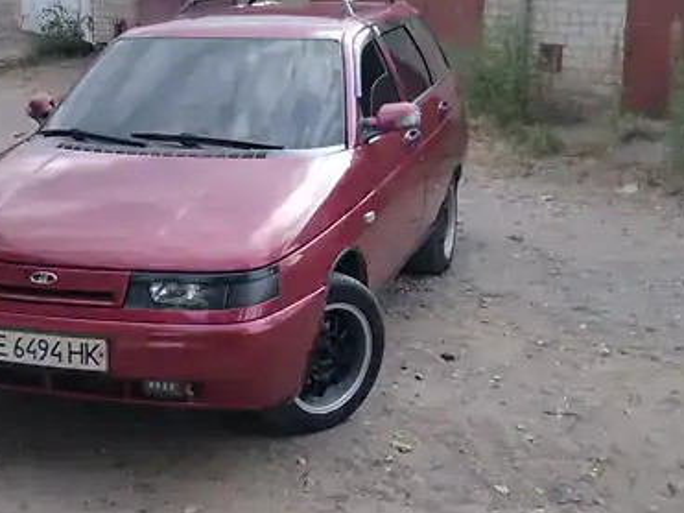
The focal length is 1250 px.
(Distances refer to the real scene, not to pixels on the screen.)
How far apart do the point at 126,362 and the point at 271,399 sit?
0.53 m

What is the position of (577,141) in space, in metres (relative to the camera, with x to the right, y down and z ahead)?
(1.99, -0.98, 10.92)

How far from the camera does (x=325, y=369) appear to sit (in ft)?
16.1

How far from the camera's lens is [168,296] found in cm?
416

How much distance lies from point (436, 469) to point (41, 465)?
4.68ft

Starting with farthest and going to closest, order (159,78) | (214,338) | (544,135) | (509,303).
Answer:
(544,135), (509,303), (159,78), (214,338)

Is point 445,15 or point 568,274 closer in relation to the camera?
point 568,274

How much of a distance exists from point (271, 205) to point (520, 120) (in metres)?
7.17

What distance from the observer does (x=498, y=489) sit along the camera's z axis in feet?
14.7

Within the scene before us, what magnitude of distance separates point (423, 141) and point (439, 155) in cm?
40

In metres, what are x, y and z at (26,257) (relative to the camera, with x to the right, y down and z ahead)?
(-1.09, 0.00, 4.25)

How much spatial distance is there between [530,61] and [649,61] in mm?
1048

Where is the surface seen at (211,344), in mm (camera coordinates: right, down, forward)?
(-433, 290, 4130)

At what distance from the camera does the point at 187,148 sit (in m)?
5.11

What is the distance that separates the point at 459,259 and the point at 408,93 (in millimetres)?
1558

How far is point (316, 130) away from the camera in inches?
207

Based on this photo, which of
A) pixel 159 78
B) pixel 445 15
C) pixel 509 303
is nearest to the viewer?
pixel 159 78

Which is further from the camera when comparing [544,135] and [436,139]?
[544,135]

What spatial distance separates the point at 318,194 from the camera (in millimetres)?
4745

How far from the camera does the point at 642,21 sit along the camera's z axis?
11.2 meters

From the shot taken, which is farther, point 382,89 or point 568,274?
point 568,274

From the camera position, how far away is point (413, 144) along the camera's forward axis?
603 centimetres

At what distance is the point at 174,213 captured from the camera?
447 centimetres
